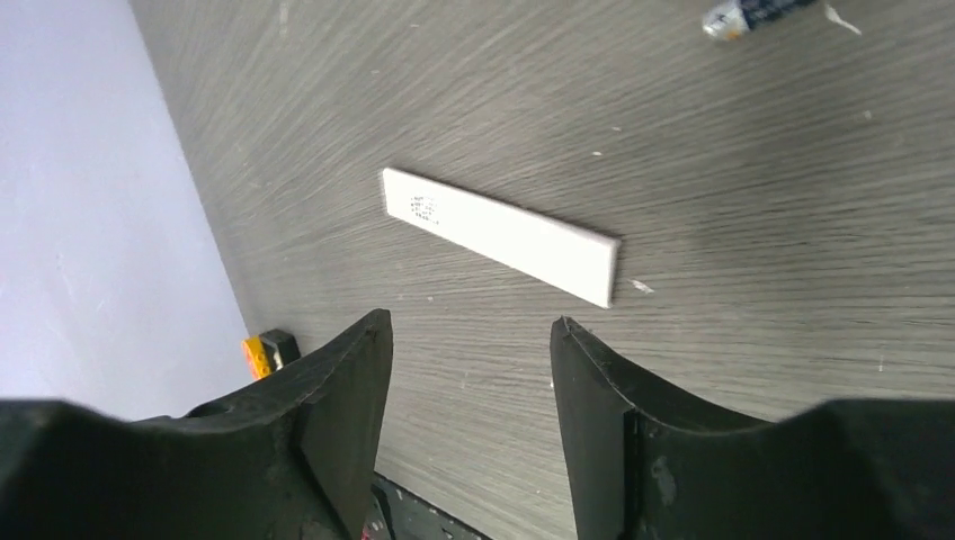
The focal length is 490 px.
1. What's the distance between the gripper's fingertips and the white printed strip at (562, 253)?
2.7 inches
